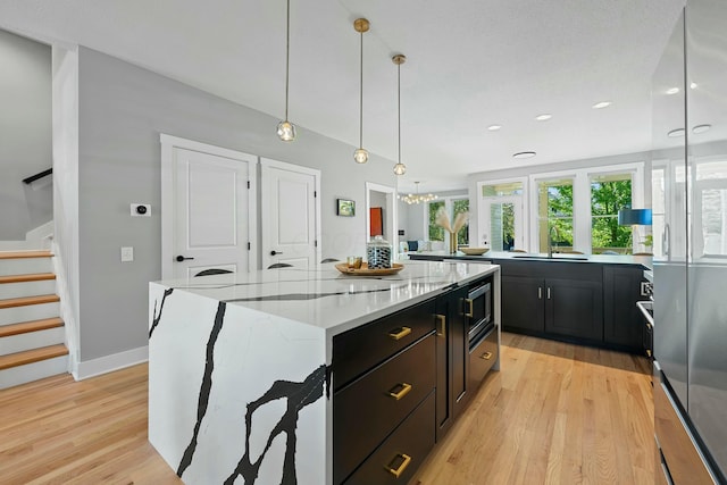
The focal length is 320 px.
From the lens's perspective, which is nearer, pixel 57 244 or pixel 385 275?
pixel 385 275

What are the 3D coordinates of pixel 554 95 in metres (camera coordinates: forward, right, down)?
(3.46, 2.08, -1.59)

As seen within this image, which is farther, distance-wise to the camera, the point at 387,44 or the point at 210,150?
the point at 210,150

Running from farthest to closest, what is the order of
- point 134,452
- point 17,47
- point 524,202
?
point 524,202 → point 17,47 → point 134,452

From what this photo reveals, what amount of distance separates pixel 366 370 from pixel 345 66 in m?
2.70

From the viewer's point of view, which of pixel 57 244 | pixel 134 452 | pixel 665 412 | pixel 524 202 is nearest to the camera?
pixel 665 412

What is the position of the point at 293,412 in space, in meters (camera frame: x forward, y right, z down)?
(0.94, -0.21, 0.50)

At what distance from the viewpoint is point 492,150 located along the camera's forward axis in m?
5.64

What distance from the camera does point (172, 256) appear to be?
304 centimetres

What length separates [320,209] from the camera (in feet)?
15.4

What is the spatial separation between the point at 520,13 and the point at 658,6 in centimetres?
87

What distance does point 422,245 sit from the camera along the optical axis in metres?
10.2

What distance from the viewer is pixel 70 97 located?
2.63 metres

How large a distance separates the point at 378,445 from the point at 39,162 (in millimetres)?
5352

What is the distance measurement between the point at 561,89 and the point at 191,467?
4252 mm

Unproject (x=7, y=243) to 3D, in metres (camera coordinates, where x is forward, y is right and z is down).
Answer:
(3.80, -4.24, 0.01)

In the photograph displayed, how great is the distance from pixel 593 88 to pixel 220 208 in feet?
13.4

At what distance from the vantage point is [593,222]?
643cm

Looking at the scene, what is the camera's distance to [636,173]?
5.98 m

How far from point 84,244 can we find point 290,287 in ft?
7.09

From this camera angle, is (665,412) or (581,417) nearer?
(665,412)

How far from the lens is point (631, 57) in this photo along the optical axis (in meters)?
2.72

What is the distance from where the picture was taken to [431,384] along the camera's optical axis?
1502mm
